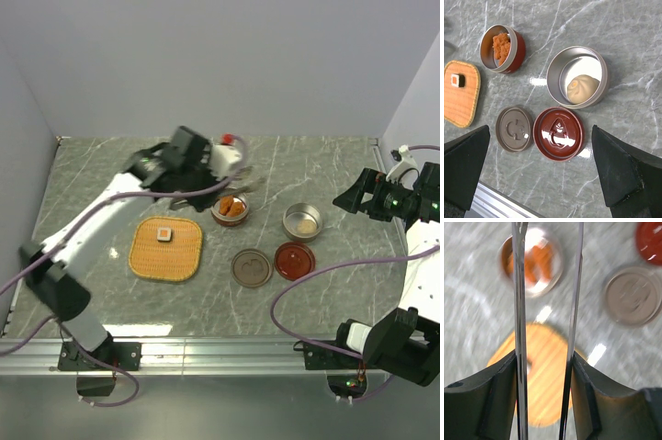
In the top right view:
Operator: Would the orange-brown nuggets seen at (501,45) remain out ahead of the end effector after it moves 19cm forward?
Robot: yes
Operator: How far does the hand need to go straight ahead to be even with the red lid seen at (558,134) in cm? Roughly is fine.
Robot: 13
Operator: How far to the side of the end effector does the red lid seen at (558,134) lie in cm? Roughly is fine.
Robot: 3 right
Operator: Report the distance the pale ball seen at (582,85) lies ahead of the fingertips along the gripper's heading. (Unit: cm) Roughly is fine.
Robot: 15
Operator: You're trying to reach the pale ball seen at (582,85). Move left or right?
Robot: right
